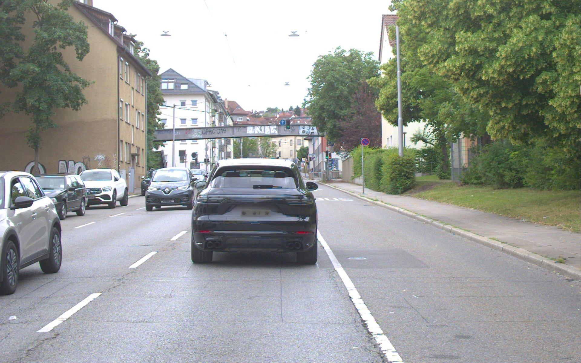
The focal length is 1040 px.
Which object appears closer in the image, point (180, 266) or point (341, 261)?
point (180, 266)

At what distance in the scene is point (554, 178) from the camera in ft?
118

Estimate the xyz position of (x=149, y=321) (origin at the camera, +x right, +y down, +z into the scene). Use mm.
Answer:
(-1409, 1437, 10464)

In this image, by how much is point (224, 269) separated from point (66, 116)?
56.0 meters

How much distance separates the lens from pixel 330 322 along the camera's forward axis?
34.3ft

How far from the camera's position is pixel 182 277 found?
14.6m

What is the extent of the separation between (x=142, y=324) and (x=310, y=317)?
69.1 inches

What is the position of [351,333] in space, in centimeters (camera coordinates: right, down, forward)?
(60, 149, 996)

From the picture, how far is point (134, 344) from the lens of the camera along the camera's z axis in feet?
29.8

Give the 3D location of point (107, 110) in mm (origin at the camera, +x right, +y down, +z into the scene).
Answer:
(-12151, -4478, 69587)

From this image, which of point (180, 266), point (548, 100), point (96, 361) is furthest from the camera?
point (548, 100)

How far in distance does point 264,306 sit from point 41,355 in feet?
11.7

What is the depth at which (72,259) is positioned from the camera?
15.6 meters

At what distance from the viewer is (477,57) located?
26033 millimetres

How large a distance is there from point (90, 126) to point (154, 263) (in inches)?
2149

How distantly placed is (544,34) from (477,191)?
1711cm

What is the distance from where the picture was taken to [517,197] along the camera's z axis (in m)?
34.4

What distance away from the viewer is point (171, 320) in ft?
34.4

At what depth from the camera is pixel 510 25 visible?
86.3ft

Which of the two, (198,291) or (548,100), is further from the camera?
(548,100)

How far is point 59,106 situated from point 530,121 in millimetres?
44234

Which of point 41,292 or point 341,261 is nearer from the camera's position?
point 41,292

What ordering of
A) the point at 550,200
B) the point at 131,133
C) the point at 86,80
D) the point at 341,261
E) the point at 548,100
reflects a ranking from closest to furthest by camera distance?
1. the point at 341,261
2. the point at 548,100
3. the point at 550,200
4. the point at 86,80
5. the point at 131,133
